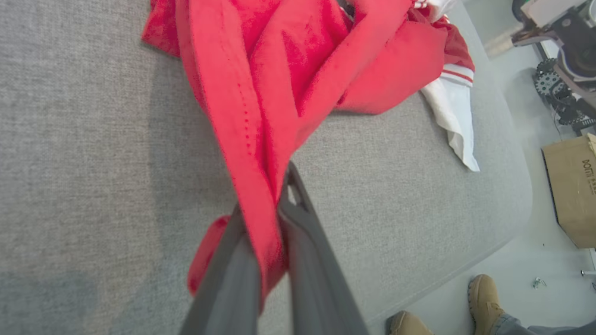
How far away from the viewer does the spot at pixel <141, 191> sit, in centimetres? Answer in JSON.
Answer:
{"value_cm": 11.8}
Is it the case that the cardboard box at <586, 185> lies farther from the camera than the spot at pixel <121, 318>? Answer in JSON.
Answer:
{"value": true}
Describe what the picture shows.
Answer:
A gripper grasps red fabric with some white trim over a grey, fabric-like surface, with another mechanical device, a cardboard box and a person's tan shoes visible on the right.
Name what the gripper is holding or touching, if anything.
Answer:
A piece of red fabric
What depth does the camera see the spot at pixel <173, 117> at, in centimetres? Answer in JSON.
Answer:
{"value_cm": 13.0}
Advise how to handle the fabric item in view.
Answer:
Pinch it firmly and lift slowly to avoid snagging
